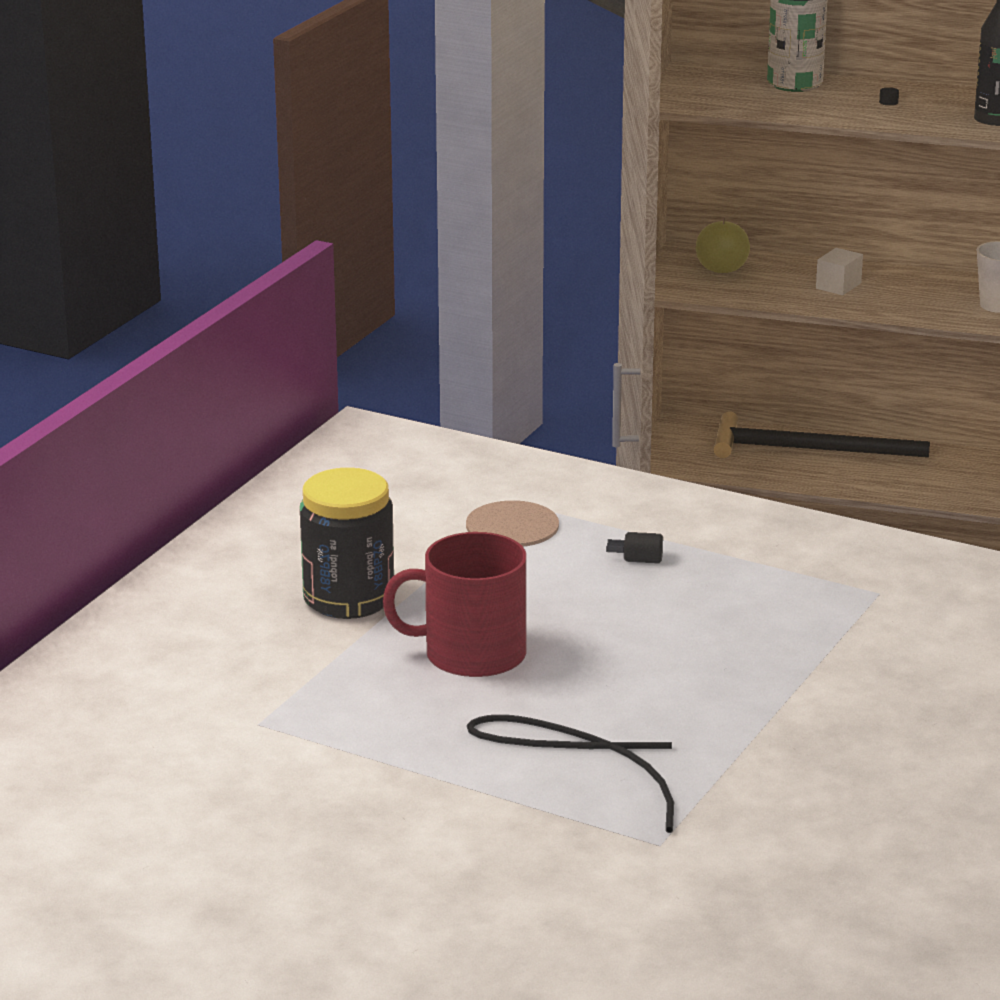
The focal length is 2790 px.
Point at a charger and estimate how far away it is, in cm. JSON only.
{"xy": [638, 547], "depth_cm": 257.0}
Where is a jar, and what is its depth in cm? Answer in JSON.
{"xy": [346, 542], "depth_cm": 245.0}
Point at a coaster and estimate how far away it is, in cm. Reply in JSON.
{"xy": [515, 521], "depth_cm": 264.9}
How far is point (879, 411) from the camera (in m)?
4.265
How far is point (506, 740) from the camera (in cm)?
230.2
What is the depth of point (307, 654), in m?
2.436
